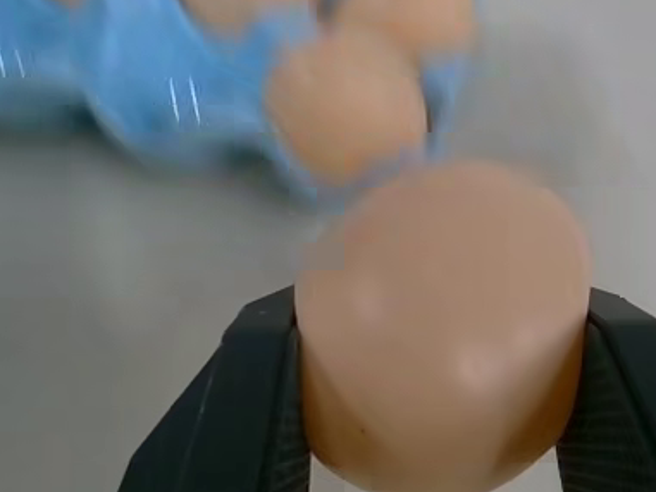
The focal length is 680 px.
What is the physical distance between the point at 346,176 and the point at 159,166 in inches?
2.41

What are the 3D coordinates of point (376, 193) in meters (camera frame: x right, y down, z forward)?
(0.006, -0.007, 0.088)

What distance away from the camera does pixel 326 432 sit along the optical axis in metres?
0.079

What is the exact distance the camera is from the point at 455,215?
8.2 centimetres

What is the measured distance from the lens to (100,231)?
0.602ft

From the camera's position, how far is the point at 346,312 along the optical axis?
76 millimetres

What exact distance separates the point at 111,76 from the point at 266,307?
137mm

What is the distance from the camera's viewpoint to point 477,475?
0.076 metres

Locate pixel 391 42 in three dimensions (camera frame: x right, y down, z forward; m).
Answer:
(0.019, -0.060, 0.201)

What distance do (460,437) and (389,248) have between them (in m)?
0.023

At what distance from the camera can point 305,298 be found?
0.080 metres

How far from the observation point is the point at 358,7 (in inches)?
8.23

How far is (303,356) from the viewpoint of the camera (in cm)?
7.8

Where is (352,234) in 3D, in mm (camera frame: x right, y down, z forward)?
(3, -1, 82)

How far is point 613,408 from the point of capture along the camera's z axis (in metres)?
0.067

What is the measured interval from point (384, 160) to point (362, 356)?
0.111 meters
